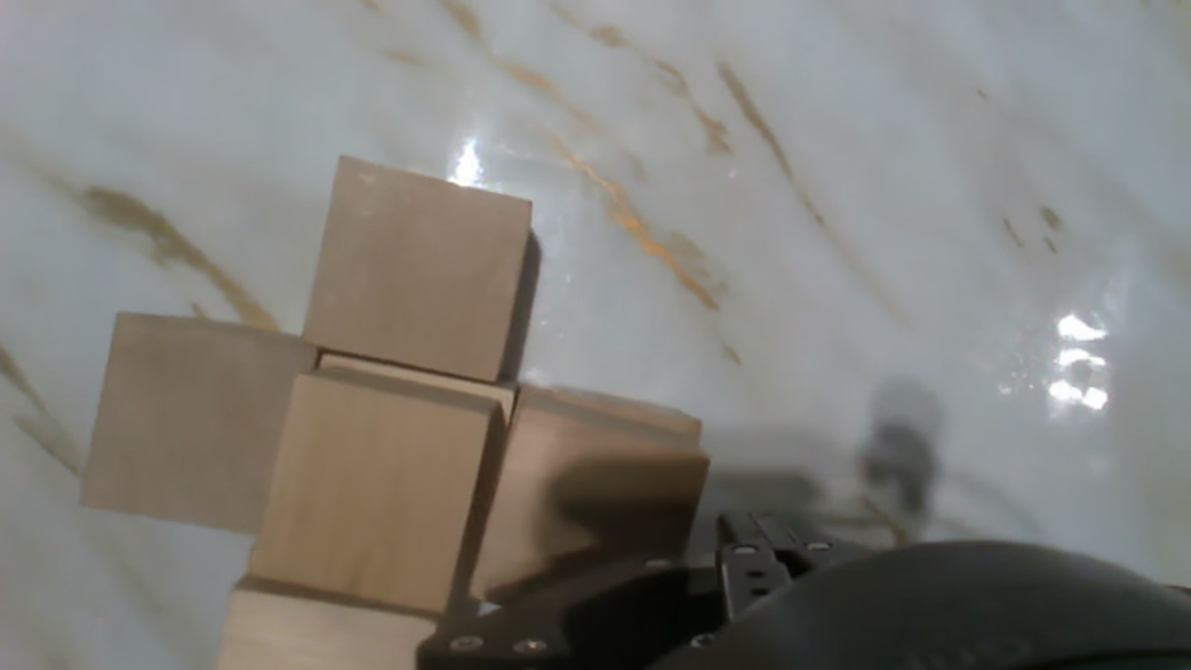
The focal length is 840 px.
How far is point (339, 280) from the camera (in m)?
0.251
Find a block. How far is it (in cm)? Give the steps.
Pixel: (200, 373)
Edges: (179, 520), (218, 323)
Span in the image = √((218 − 179)² + (520 − 323)²) = 201 px
Physical span ≈ 5.9 cm
Depth = focal length × physical span ÷ span in the image = 840 × 5.9 ÷ 201 = 24.7 cm
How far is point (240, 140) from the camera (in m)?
0.308
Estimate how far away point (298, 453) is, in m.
0.207
